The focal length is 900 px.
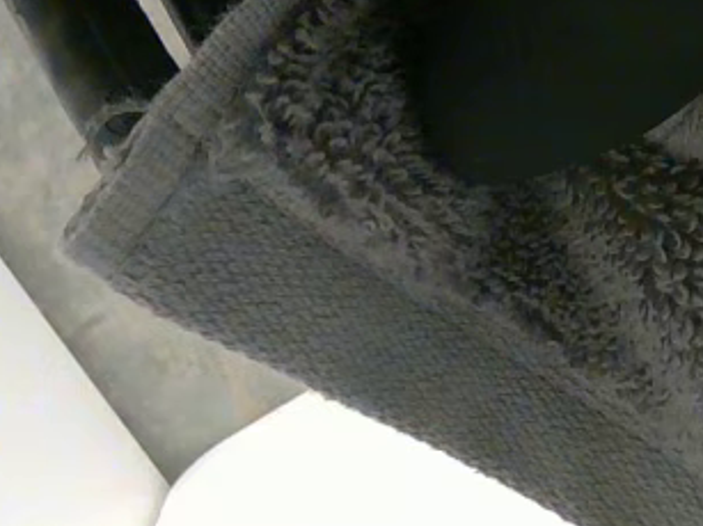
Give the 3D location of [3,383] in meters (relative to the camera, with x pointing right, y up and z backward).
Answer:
(-0.227, -0.078, -0.610)

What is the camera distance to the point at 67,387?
68.0cm

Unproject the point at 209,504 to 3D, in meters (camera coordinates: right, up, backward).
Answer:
(-0.098, -0.168, -0.647)

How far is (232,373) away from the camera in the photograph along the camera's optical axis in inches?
28.61

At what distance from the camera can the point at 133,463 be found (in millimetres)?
701

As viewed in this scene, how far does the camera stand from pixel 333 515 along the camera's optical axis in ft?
1.786

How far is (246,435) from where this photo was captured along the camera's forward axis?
0.716 metres

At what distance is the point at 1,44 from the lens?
25.87 inches

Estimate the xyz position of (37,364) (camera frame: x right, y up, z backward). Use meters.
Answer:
(-0.222, -0.071, -0.659)

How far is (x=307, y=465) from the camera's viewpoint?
2.024 ft

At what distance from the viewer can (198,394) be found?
2.399 ft

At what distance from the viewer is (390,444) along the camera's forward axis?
582 mm
